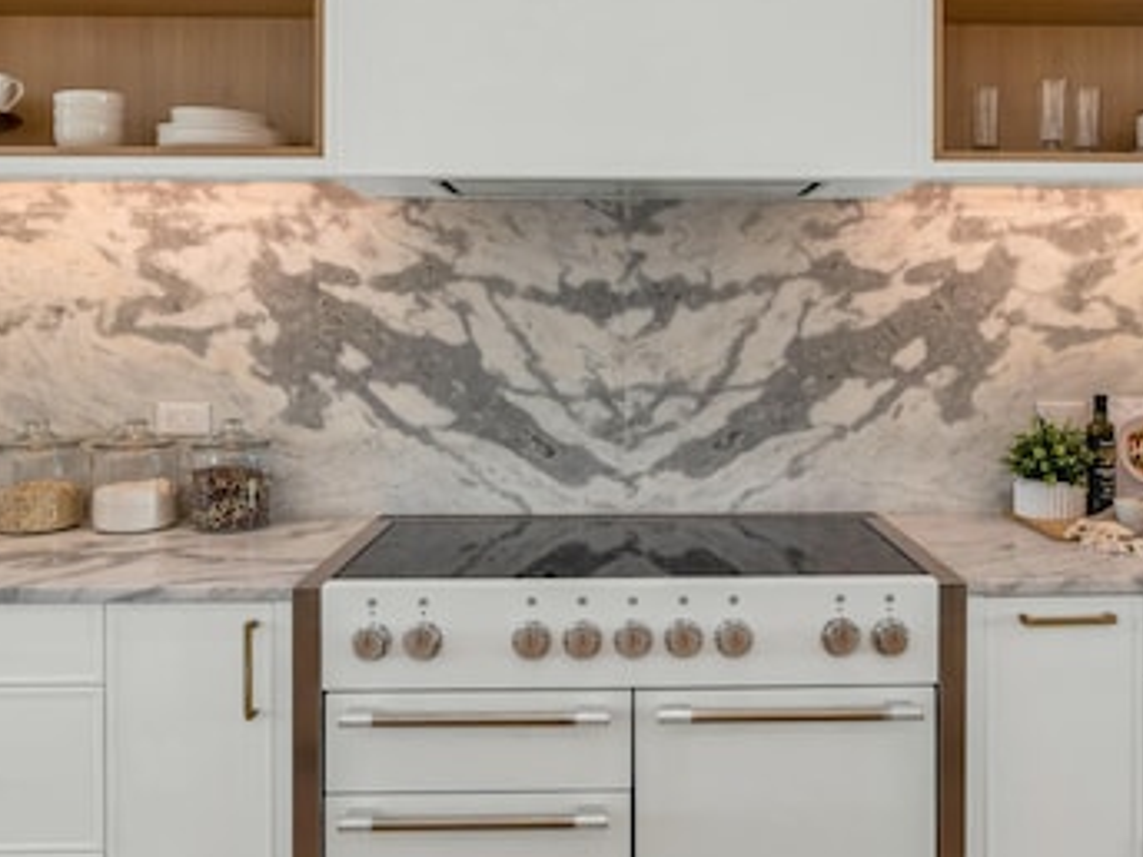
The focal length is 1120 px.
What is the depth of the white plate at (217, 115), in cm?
207.6
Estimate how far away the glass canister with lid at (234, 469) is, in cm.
221.9
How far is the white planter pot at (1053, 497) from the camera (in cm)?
227.1
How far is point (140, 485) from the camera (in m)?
2.240
